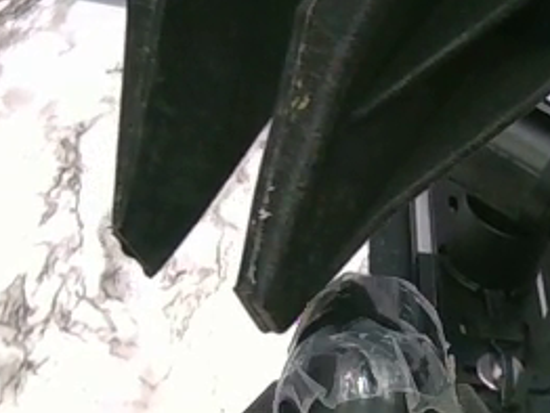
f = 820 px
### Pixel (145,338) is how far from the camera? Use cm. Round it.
About 48 centimeters

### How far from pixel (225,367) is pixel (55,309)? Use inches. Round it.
About 4 inches

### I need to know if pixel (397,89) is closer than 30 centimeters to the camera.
Yes

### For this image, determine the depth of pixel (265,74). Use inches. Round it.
About 7 inches

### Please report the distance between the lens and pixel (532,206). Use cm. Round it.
About 44 centimeters

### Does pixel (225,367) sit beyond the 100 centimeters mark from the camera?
No

